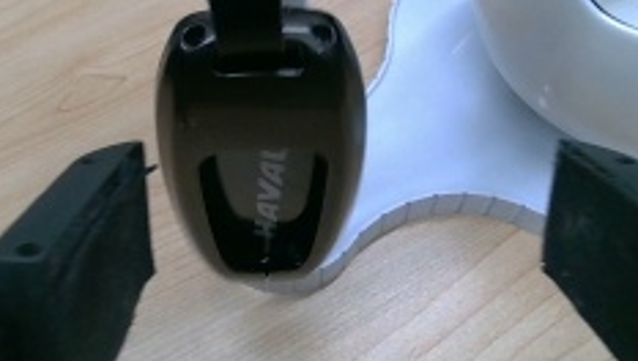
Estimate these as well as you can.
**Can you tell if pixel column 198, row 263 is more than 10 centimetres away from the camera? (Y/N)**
Y.

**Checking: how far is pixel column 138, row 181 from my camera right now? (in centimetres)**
Pixel column 138, row 181 sits about 9.3 centimetres away.

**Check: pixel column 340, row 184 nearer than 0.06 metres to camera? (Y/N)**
N.

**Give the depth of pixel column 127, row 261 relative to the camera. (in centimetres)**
9.0 centimetres.

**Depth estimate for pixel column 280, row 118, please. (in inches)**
The depth is 4.4 inches.

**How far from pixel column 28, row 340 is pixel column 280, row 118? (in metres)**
About 0.059 metres apart.

